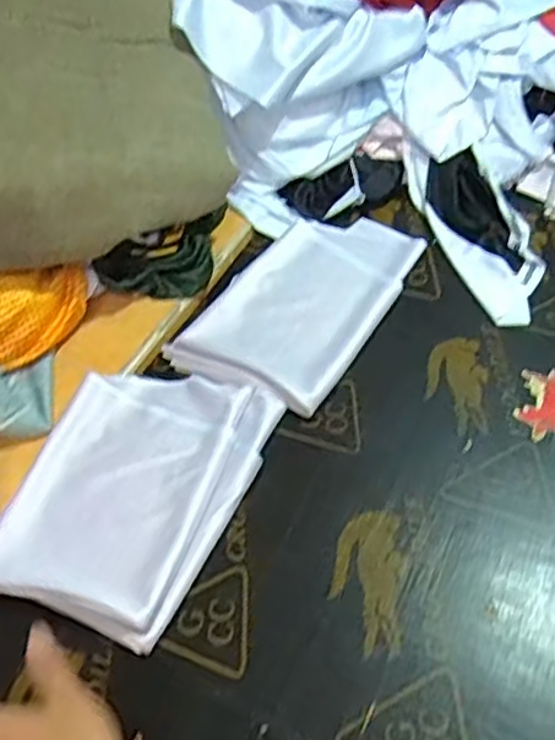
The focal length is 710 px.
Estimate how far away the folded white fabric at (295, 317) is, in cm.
74.7
